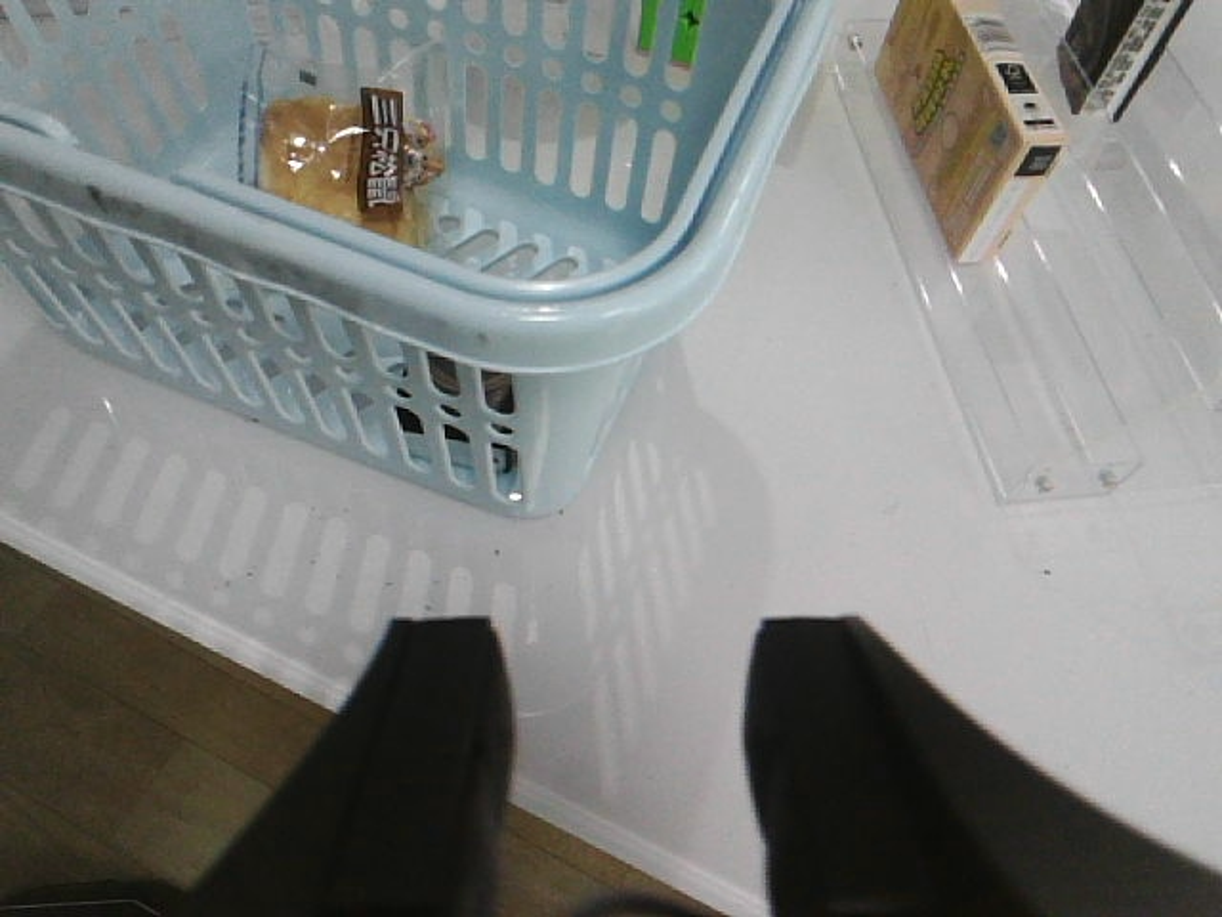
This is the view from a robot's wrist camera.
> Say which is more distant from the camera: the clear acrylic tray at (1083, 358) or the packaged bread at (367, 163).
That would be the clear acrylic tray.
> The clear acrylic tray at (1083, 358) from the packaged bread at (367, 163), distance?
~36 centimetres
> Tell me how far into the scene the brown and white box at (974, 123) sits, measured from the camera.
Estimated at 47 centimetres.
